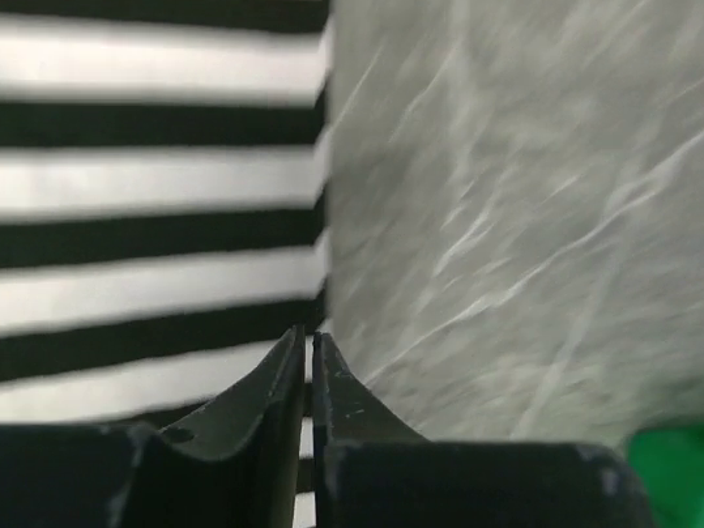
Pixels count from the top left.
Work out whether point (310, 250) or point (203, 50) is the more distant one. point (310, 250)
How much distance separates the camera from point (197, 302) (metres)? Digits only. 0.191
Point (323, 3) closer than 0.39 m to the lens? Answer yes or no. Yes.
